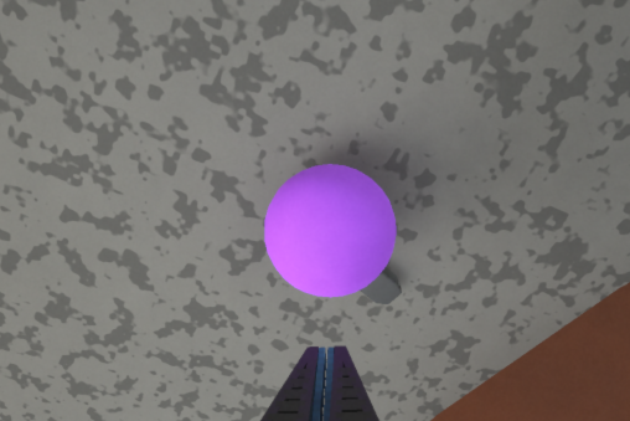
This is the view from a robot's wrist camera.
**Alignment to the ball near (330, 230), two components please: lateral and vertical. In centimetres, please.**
0 cm right and 3 cm up, roughly.

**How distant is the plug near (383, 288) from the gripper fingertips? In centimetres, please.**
My estimate: 8 cm.

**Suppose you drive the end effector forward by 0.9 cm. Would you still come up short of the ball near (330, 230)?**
yep

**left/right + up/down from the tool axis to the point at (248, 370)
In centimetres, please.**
Move 6 cm left and 9 cm down to align with the point at (248, 370).

